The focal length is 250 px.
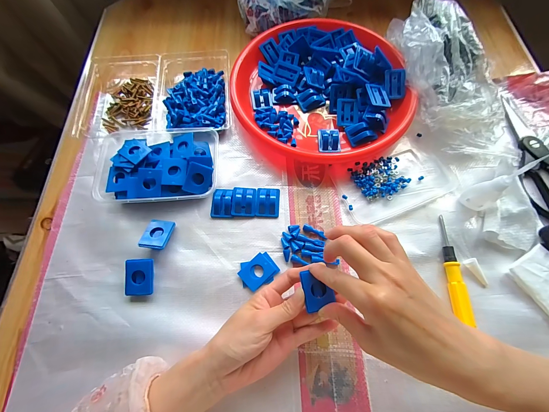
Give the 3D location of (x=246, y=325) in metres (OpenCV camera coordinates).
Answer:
(-0.028, 0.120, 0.251)

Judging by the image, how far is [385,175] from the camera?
14.60 inches

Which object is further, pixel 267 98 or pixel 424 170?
pixel 267 98

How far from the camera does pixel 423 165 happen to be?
0.39 meters

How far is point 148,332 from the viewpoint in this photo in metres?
0.30

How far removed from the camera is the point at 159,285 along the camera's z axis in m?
0.32

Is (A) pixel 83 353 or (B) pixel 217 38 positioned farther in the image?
(B) pixel 217 38

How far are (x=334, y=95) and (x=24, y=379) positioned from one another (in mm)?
561

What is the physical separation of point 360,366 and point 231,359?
0.15 meters

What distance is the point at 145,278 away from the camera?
311mm

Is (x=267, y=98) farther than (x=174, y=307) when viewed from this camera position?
Yes

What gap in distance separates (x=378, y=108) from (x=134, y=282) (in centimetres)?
43.0

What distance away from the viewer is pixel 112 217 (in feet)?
1.17

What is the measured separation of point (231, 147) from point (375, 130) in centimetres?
23.2

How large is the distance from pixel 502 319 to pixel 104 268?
1.684 feet

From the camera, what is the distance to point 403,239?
0.34 meters

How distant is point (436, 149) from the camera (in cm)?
38.7

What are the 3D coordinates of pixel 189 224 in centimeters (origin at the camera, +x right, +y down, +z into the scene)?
(-12.2, 2.6, 35.4)

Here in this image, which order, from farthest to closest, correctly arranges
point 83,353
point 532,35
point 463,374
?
point 532,35 → point 83,353 → point 463,374

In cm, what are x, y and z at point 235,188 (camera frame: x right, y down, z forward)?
(-5.9, -2.6, 37.0)

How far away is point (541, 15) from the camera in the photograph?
1.04m

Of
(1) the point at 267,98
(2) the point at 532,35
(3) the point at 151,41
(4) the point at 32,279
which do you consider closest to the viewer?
(4) the point at 32,279

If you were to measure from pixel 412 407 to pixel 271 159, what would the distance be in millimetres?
355
